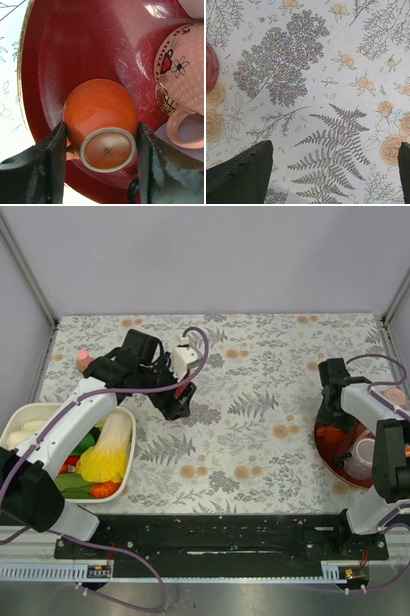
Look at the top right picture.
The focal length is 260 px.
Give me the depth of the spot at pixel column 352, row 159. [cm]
It's about 32.8 cm away.
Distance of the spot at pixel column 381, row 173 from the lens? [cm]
Estimated at 32.8 cm.
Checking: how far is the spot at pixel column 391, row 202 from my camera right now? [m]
Roughly 0.330 m.
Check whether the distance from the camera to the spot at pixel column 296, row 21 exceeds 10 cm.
yes
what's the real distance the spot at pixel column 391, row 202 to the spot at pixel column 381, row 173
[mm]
Roughly 43 mm in a straight line.
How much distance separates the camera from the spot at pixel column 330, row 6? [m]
Looks like 0.319 m.
